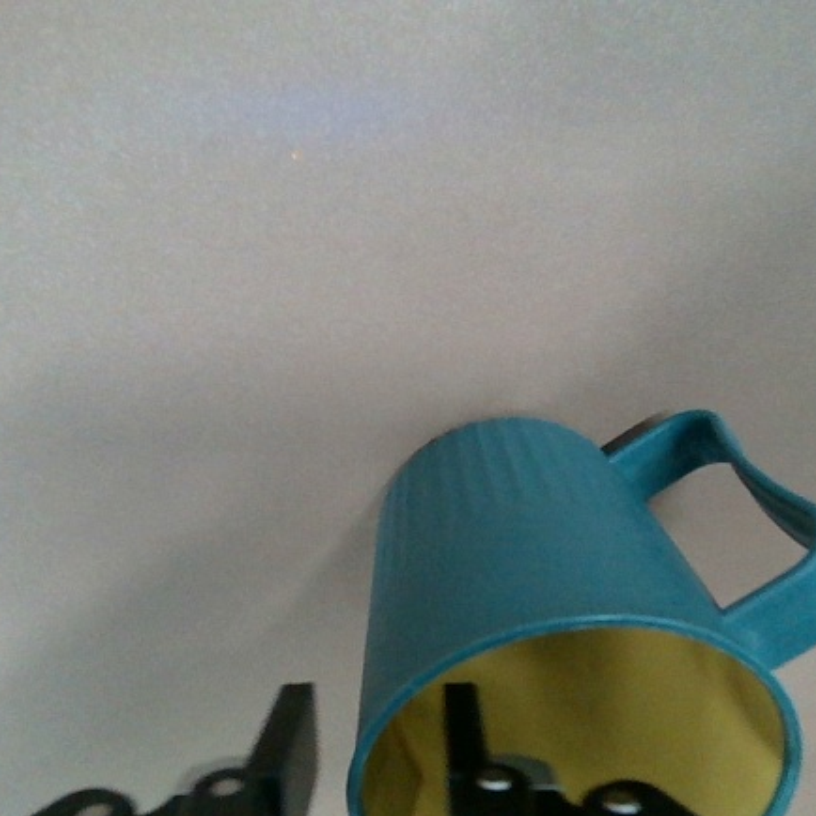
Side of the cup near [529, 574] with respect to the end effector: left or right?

right

